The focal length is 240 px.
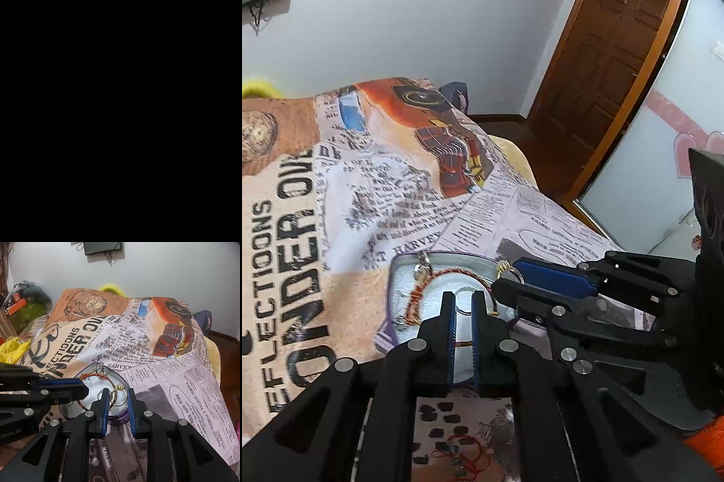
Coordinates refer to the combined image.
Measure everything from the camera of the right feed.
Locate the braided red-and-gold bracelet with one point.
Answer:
(427, 285)

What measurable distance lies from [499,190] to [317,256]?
22.7 cm

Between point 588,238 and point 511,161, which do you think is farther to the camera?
point 511,161

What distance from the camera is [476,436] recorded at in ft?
0.390

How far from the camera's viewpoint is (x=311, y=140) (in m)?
0.302

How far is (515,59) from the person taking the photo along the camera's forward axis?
1404 mm

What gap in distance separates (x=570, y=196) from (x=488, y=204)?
1.099 metres

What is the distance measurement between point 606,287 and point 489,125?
1919 millimetres

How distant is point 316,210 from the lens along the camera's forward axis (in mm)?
181

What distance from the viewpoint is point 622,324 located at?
0.650 ft

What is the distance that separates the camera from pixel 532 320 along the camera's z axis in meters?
0.123

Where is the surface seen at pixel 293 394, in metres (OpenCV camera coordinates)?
(-0.121, 0.101, 0.092)

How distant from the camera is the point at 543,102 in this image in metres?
1.728

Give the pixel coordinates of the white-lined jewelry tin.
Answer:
(405, 298)

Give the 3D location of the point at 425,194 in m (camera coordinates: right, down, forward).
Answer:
(-0.064, -0.053, 0.259)

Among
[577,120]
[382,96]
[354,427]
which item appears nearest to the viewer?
[354,427]

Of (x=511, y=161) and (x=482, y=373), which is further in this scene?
(x=511, y=161)

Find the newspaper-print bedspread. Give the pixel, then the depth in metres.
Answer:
(273, 261), 0.141 metres

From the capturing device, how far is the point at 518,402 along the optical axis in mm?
56

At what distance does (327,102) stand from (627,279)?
2.208 ft
